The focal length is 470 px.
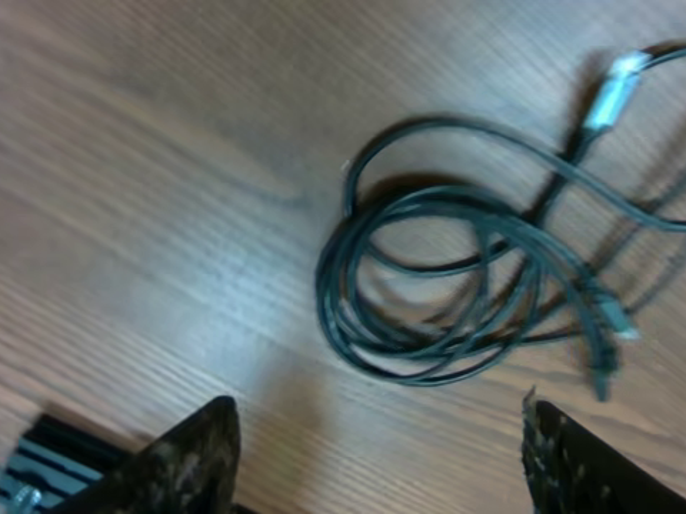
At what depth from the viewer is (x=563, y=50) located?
0.592 ft

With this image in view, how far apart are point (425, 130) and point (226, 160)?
90mm

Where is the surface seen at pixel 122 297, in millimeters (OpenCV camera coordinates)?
(-114, 21, 251)

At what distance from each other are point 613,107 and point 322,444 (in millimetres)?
234

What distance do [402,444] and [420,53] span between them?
213mm

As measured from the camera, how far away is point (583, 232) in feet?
0.686

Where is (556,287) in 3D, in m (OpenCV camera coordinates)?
(0.107, 0.015, 0.223)

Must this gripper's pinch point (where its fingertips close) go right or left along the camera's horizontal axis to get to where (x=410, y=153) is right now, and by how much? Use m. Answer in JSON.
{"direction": "right", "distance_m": 0.022}

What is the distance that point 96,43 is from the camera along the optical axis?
20.2 centimetres

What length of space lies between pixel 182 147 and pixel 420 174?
10.8 cm

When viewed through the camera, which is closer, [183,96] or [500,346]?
[183,96]

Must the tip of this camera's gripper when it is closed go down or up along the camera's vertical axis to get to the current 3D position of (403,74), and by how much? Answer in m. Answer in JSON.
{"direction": "up", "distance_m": 0.110}

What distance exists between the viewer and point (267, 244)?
0.755ft

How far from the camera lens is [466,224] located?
0.214 metres

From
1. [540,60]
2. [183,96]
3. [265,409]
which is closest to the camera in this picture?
[540,60]

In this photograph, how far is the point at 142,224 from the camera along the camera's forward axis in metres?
0.233

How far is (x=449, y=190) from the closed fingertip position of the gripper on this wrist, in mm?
133

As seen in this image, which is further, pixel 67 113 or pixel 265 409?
pixel 265 409

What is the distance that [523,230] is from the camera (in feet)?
0.676

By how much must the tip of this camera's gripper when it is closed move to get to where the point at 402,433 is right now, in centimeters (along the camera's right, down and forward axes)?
(2.7, 6.9, 17.4)

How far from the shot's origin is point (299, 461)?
0.938 ft

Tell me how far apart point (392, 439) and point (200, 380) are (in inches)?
4.52

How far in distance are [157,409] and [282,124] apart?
0.183m

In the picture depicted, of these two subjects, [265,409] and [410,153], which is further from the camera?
[265,409]

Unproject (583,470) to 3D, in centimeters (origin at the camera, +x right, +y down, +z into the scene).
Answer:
(3.5, 3.1, 6.5)

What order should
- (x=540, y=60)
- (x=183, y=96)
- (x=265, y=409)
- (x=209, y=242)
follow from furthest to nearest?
(x=265, y=409) → (x=209, y=242) → (x=183, y=96) → (x=540, y=60)

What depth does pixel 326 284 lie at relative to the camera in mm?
228
